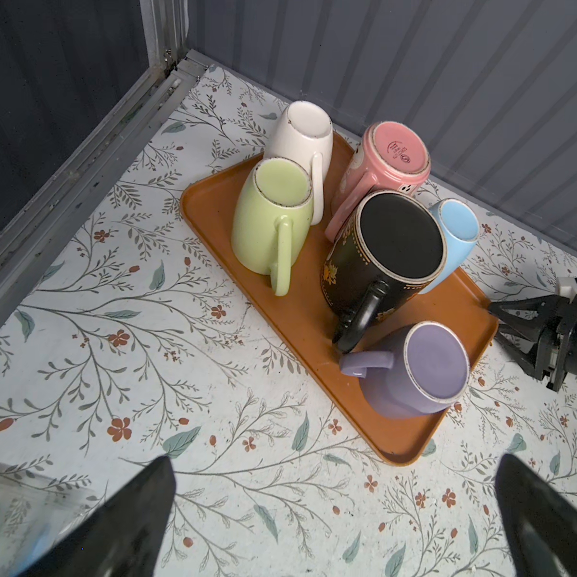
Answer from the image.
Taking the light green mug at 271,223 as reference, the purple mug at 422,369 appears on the right side in the photo.
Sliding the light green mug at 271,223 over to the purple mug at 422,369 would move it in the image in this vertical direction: down.
